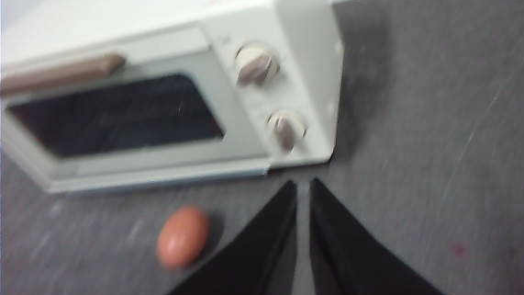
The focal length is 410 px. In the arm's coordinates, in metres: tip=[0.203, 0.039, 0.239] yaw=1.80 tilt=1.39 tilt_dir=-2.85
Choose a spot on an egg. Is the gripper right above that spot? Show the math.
Egg: pixel (184, 236)
Going straight down, the gripper lands: below the picture
Gap right in the picture ≈ -0.173 m
Gap up in the picture ≈ 0.161 m
Picture right, in the arm's axes = (cos(yaw), sin(yaw)) = (cos(1.80), sin(1.80)) = (-0.227, 0.974)
Picture up, in the arm's axes = (-sin(yaw), cos(yaw)) = (-0.974, -0.227)
Move = gap right * picture right + gap up * picture up = -0.173 * (-0.227, 0.974) + 0.161 * (-0.974, -0.227) = (-0.118, -0.205) m
Target = tip + move = (0.203, 0.039) + (-0.118, -0.205) = (0.085, -0.166) m
Length of the move = sqrt((-0.118)^2 + (-0.205)^2) = 0.237 m
Lined up (within 0.02 m)? 0.237 >= 0.02, so no
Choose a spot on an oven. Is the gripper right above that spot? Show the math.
Oven: pixel (184, 66)
Going straight down, the gripper lands: below the picture
Gap right in the picture ≈ -0.122 m
Gap up in the picture ≈ 0.228 m
Picture right, in the arm's axes = (cos(yaw), sin(yaw)) = (cos(1.80), sin(1.80)) = (-0.227, 0.974)
Picture up, in the arm's axes = (-sin(yaw), cos(yaw)) = (-0.974, -0.227)
Move = gap right * picture right + gap up * picture up = -0.122 * (-0.227, 0.974) + 0.228 * (-0.974, -0.227) = (-0.194, -0.171) m
Target = tip + move = (0.203, 0.039) + (-0.194, -0.171) = (0.009, -0.132) m
Length of the move = sqrt((-0.194)^2 + (-0.171)^2) = 0.259 m
Lined up (within 0.02 m)? 0.259 >= 0.02, so no
